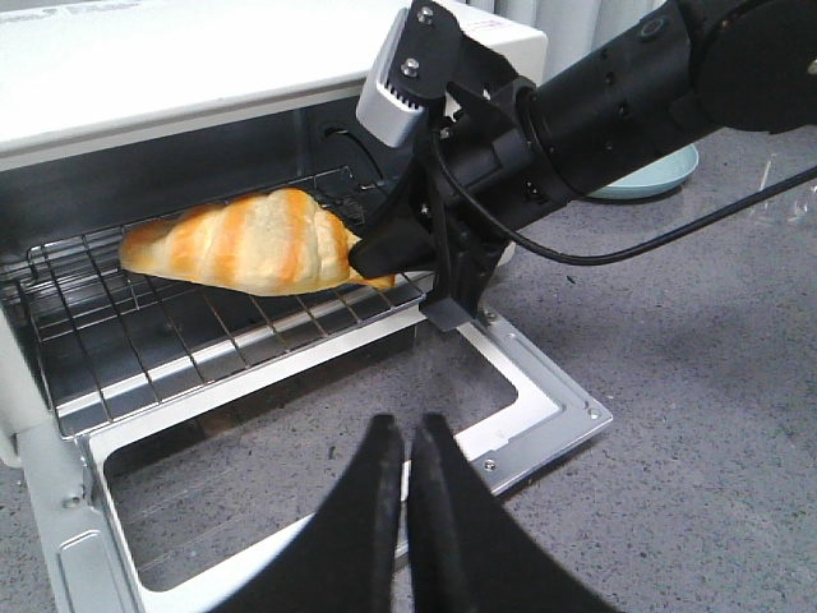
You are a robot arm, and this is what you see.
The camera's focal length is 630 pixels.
The horizontal direction the pale teal plate at (659, 178) must move in the image to reach the bread at (262, 245) is left.
the bread at (262, 245) is the destination; in depth from the camera, the pale teal plate at (659, 178) goes closer
